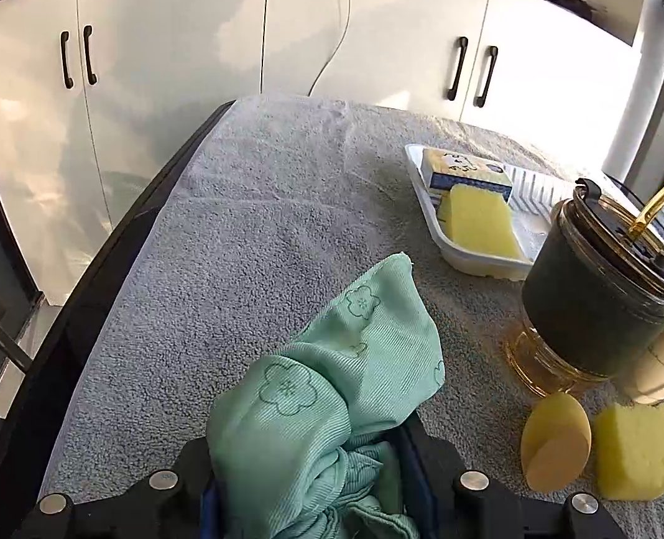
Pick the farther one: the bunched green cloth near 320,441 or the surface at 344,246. surface at 344,246
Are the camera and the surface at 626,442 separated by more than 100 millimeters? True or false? True
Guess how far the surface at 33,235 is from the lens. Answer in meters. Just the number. 0.86
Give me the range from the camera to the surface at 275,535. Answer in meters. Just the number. 0.07
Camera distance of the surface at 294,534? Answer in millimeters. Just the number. 73
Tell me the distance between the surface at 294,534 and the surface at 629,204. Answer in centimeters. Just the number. 70
